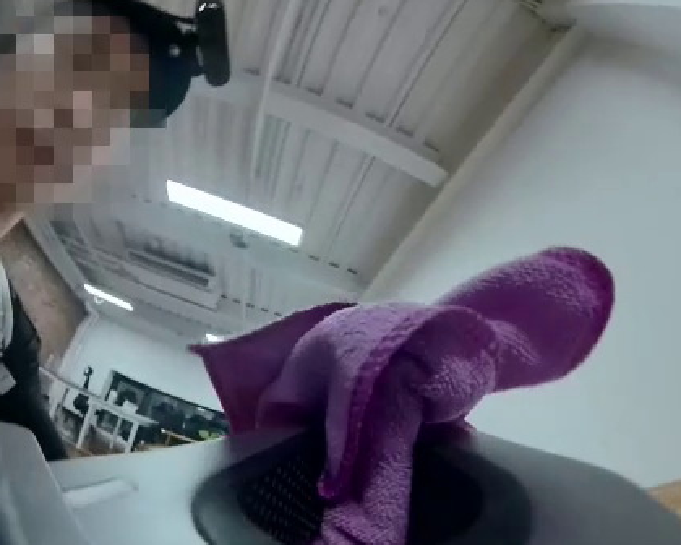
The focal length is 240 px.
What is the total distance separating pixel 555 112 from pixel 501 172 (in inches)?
16.68

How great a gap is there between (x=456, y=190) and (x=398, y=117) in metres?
0.665

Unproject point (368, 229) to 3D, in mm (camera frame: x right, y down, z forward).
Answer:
(272, -424, 2384)

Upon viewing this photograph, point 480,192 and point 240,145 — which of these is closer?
point 480,192

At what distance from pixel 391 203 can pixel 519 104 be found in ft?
4.136

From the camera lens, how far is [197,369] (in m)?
4.065

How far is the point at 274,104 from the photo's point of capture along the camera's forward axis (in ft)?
4.642

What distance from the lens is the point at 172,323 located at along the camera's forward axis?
433.3 cm

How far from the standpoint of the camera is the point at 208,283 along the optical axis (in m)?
3.494

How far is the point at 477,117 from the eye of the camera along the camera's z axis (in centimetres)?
133.5

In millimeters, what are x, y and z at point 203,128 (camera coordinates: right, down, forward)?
(-1187, -1233, 1875)

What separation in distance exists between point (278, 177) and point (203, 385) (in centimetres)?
388.1

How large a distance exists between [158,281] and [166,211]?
1563 mm

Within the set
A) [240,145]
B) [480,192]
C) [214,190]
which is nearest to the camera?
[480,192]

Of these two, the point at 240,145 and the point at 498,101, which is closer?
the point at 498,101

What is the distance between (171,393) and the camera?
3705 mm

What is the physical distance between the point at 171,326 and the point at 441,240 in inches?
195.89

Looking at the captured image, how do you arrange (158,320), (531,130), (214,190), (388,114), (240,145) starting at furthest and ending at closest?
(158,320)
(214,190)
(240,145)
(388,114)
(531,130)

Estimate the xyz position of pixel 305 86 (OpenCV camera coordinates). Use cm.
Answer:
(-27.0, -129.4, 153.0)

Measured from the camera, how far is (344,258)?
276.6cm

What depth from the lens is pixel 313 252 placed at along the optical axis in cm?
277.8

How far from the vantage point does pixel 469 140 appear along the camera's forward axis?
4.456ft

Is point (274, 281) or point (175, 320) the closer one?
point (274, 281)
